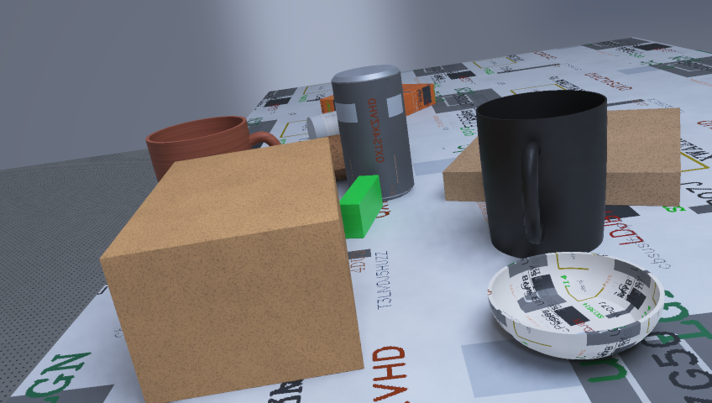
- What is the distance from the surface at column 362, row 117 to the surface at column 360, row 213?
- about 10.3 centimeters
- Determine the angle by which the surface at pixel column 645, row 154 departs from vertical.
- about 90 deg
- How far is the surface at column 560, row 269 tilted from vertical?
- about 22 deg
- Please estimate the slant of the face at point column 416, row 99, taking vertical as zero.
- about 0 deg
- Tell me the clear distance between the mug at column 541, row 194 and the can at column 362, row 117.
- about 11.9 centimeters
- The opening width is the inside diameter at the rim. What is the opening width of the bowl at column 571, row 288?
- about 8.7 centimeters
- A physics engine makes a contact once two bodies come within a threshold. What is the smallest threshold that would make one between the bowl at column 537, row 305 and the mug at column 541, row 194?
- about 1.9 centimeters
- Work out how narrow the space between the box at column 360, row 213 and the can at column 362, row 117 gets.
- about 0.8 centimeters
